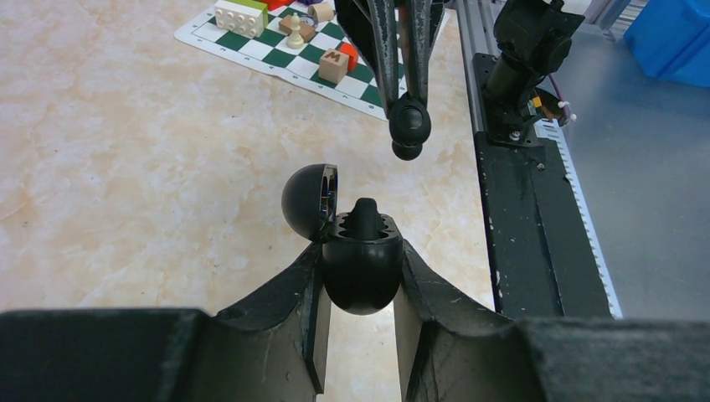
Q1. Is there a black charging case in view?
A1. yes

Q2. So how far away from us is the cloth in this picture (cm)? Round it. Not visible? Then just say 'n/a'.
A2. n/a

